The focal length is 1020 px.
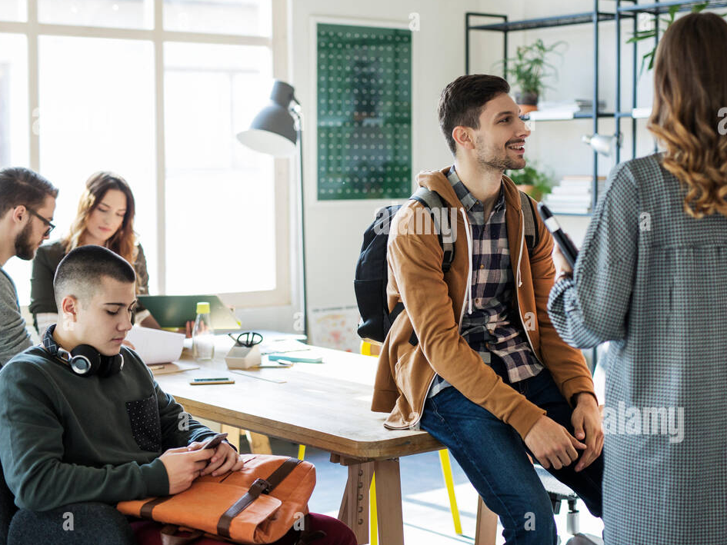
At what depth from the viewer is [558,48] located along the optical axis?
18.9 ft

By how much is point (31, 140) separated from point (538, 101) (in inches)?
106

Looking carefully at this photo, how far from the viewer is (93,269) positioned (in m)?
2.19

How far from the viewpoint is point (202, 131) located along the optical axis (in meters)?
5.37

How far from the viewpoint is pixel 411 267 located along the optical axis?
2.47 meters

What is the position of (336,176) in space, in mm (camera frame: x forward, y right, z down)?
(5668, -149, -534)

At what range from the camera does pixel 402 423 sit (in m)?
2.57

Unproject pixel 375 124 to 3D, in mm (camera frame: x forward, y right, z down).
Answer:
(5778, 66, -842)

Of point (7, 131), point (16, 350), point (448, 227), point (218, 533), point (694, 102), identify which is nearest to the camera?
point (694, 102)

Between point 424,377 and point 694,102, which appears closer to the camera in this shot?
point 694,102

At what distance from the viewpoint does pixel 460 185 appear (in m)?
2.63

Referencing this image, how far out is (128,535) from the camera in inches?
80.3

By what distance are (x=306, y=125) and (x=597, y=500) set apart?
3.44 metres

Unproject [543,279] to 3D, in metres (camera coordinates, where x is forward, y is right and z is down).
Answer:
(2.72, 0.48, 0.02)

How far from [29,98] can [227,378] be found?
225 centimetres

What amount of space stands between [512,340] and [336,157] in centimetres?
321

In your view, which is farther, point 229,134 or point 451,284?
point 229,134

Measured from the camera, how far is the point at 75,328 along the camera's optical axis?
2.19 m

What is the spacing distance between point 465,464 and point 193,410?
91 cm

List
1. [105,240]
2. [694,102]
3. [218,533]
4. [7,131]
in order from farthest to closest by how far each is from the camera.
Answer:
1. [7,131]
2. [105,240]
3. [218,533]
4. [694,102]

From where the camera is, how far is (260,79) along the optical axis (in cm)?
550

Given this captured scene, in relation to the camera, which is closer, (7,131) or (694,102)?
(694,102)

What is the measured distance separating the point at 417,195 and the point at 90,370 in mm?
887
